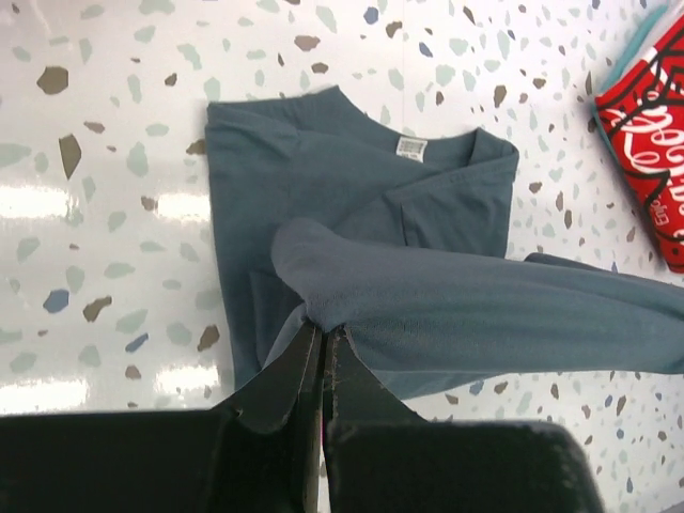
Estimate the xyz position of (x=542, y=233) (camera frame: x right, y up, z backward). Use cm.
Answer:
(20.3, 2.8, -43.5)

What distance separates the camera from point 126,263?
0.890 feet

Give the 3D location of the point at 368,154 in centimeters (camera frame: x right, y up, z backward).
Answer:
(1.6, 8.6, -33.9)

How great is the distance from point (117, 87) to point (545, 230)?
0.403m

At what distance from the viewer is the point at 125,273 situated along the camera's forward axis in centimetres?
27.1

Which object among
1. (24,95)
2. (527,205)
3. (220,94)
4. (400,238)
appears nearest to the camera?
(24,95)

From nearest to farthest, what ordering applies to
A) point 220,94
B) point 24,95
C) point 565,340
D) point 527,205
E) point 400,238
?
1. point 565,340
2. point 24,95
3. point 220,94
4. point 400,238
5. point 527,205

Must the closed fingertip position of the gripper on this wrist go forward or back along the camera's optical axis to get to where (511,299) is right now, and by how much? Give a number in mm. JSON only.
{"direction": "forward", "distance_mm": 28}

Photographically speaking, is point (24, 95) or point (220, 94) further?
point (220, 94)

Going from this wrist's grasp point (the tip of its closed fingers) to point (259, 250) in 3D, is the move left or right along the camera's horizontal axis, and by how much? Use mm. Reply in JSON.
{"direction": "left", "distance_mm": 57}

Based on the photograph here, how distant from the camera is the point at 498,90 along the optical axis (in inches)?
15.84

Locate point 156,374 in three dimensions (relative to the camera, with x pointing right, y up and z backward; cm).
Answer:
(-13.1, -7.8, -28.1)

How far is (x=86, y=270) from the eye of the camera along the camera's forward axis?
0.261 meters

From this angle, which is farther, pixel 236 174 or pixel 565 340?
pixel 236 174

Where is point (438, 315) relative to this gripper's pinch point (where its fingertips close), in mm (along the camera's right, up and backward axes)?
(43, 3, -14)

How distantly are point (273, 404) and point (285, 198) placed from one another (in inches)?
9.76

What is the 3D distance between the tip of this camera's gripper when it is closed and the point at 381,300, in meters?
0.022

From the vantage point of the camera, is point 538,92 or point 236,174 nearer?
point 236,174

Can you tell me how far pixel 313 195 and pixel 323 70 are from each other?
3.90 inches

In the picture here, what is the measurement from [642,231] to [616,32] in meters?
0.237

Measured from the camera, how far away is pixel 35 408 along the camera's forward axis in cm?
25.3

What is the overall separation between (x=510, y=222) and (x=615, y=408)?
0.284 m

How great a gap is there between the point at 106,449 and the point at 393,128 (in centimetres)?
35.1

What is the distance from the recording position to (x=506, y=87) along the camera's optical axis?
1.334 ft

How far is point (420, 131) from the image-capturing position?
0.365m

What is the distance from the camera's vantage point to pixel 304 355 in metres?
0.106

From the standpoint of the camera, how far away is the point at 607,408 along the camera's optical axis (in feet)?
1.620
